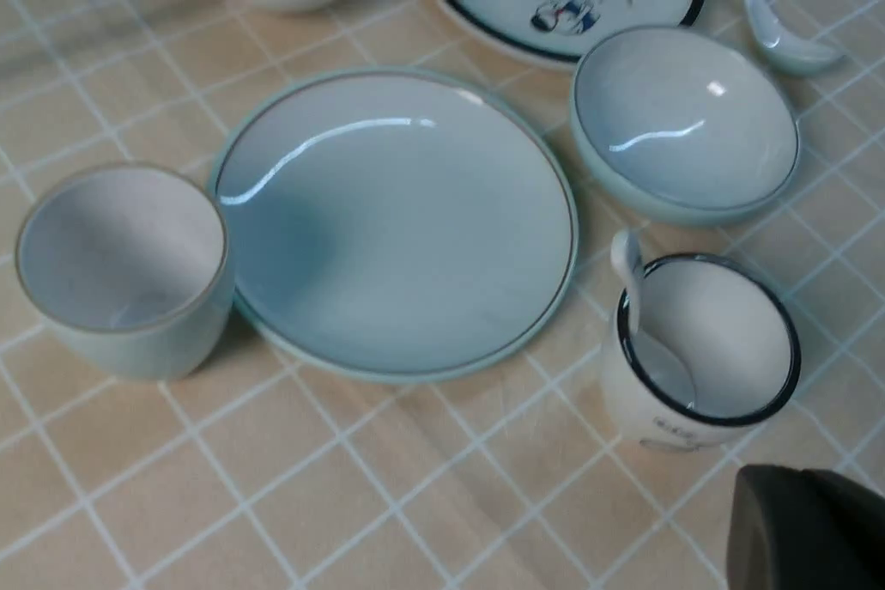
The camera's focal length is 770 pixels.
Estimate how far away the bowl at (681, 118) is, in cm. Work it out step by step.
Real span ≈ 13.5 cm
Edge pixels: (575, 75), (787, 181)
Apparent span = √((787 − 575)² + (181 − 75)²) = 237 px
Distance from the camera = focal length × real span / apparent span = 770 × 13.5 / 237 = 43.9 cm
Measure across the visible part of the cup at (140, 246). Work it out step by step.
Real span ≈ 7.6 cm
Edge pixels: (77, 354), (182, 177)
Apparent span = √((182 − 77)² + (354 − 177)²) = 206 px
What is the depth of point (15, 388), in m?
0.33
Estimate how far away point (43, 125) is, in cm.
38.7
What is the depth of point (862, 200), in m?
0.47
